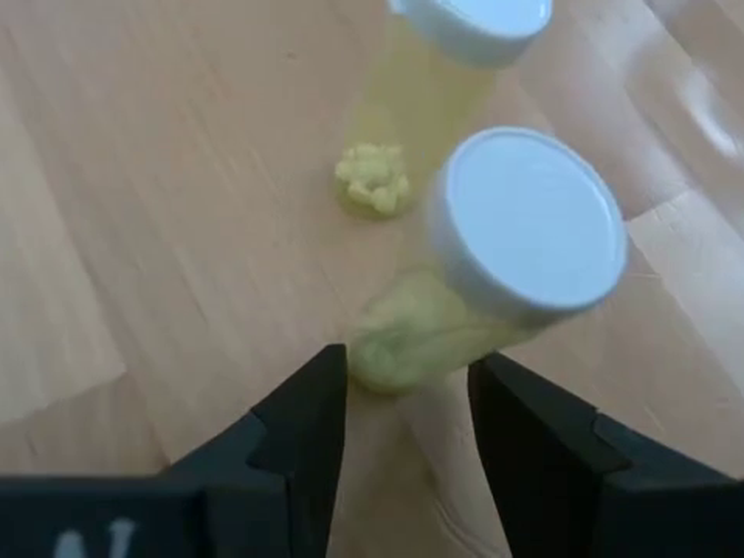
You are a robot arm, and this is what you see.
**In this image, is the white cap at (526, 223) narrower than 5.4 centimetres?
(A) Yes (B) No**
A

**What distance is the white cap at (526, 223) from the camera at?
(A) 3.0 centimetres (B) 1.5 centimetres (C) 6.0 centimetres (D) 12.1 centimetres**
C

